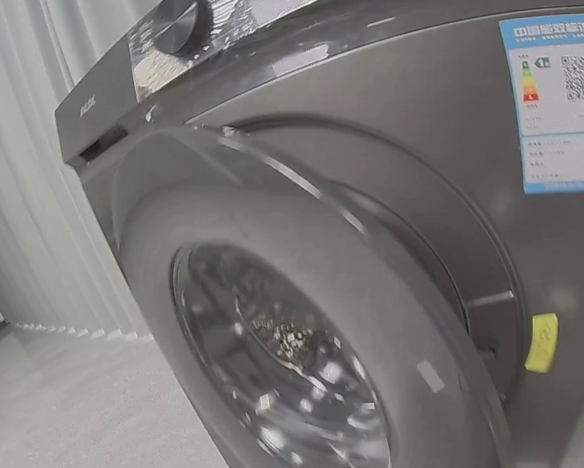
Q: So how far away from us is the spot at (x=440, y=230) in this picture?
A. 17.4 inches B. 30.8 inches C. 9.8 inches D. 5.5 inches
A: C
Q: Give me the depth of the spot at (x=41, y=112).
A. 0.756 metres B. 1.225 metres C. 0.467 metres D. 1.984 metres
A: B
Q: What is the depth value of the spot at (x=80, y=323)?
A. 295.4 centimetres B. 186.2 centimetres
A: B
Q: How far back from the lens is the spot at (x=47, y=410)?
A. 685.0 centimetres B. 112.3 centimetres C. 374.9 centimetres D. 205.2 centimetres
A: B
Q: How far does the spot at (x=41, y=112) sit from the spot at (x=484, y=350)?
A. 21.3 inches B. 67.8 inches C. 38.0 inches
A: B
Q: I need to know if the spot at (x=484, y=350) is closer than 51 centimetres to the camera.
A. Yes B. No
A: A
